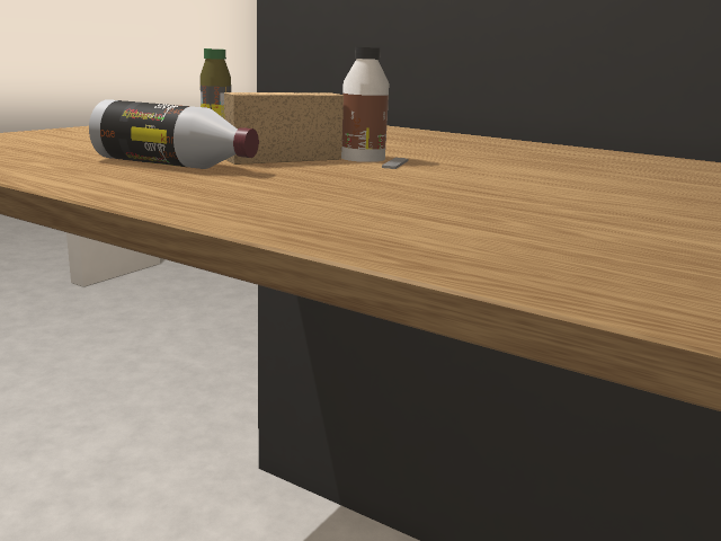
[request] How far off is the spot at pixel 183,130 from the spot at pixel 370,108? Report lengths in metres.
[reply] 0.227 metres
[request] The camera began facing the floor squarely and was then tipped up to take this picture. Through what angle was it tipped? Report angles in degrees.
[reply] 72°
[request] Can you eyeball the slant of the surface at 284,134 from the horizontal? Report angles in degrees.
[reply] 90°
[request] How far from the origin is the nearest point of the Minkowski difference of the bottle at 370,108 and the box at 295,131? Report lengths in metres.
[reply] 0.005 metres
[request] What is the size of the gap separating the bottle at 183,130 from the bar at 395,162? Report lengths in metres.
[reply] 0.149 metres
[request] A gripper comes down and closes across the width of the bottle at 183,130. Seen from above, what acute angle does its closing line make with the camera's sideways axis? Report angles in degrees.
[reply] 70°
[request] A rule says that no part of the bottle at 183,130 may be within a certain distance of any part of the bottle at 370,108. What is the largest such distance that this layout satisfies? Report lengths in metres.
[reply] 0.142 metres
